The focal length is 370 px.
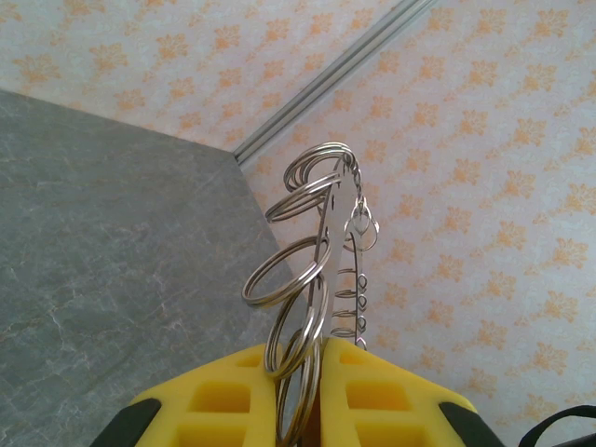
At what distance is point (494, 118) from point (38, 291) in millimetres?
757

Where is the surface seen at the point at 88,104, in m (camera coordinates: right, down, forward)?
(-0.333, -0.194, 0.589)

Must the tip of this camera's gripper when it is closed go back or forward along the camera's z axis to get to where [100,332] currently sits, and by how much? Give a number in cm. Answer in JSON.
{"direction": "forward", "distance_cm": 31.7}

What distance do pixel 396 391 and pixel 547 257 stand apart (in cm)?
70.8

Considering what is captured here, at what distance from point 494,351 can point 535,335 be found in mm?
75

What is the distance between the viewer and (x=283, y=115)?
873 millimetres

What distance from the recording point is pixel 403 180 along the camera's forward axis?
2.488ft

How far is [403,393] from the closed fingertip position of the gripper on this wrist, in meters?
0.033

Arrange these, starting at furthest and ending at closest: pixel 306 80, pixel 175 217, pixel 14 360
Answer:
pixel 306 80 > pixel 175 217 > pixel 14 360

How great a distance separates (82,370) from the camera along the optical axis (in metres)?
0.375

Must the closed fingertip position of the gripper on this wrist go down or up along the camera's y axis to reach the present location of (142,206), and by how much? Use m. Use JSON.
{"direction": "up", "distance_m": 0.063}

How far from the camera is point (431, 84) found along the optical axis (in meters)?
0.733

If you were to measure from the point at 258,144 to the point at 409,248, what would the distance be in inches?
17.25

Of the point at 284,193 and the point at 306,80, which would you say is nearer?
the point at 306,80

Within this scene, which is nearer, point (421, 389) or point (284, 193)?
point (421, 389)

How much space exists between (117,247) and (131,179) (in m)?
0.139

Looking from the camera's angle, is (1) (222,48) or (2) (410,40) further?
(2) (410,40)

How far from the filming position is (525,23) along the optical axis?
653 millimetres

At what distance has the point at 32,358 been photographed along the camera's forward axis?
34.7 centimetres

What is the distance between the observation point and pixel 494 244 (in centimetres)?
67.5

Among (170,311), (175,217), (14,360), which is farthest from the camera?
(175,217)

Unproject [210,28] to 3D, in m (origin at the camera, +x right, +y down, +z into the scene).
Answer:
(-0.132, -0.314, 0.582)

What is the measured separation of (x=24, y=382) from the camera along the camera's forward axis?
0.333m

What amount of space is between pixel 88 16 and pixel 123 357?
435 millimetres

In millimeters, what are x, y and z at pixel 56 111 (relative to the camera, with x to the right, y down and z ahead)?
(-351, -167, 536)

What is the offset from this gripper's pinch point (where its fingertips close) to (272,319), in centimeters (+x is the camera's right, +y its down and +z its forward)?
(-3.9, 13.8, 57.1)

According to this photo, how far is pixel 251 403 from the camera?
0.211 ft
